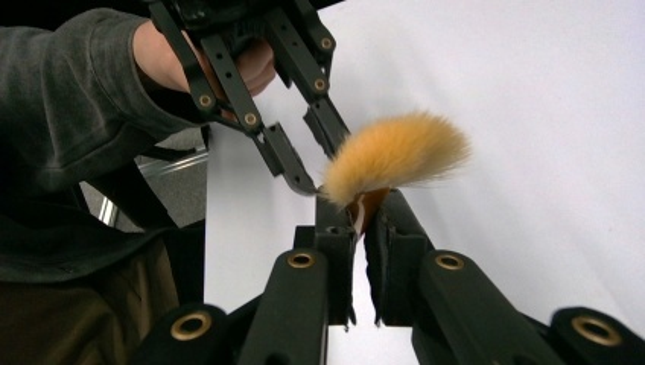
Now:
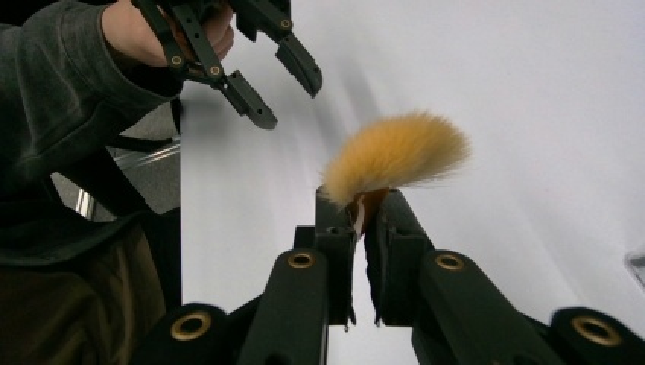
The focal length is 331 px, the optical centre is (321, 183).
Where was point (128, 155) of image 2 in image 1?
[152, 164]
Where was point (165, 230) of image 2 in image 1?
[185, 246]
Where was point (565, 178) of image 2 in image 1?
[638, 218]
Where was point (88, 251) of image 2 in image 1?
[109, 266]
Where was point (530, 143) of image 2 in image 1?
[592, 175]
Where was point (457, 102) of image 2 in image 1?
[505, 126]
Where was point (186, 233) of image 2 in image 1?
[208, 255]
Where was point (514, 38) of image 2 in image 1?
[569, 58]
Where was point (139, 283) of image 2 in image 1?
[157, 301]
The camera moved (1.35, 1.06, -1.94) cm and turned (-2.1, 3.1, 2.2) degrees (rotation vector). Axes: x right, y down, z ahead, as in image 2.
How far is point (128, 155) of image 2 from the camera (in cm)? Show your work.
Same point in image 1: (152, 164)
Lens distortion: small
Without the rotation = (152, 164) rotated by (2.1, -3.1, -2.2) degrees = (127, 158)
Shift in y = 158 - 155 = 3 px, too small to triangulate
Depth by eye ≈ 134.1 cm
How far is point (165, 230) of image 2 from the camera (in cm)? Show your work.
Same point in image 1: (185, 246)
Lens distortion: small
Without the rotation = (185, 246) rotated by (2.1, -3.1, -2.2) degrees = (167, 240)
Shift in y = 240 - 230 = 10 px
Pixels from centre = 240 - 183 = 57 px
Depth = (focal length * move down - pixels from centre * move ahead) / shift = (331 * 1.06 - 57 * (-1.94)) / 10 = (350.86 - (-110.58)) / 10 = 461.44 / 10 = 46.1 cm
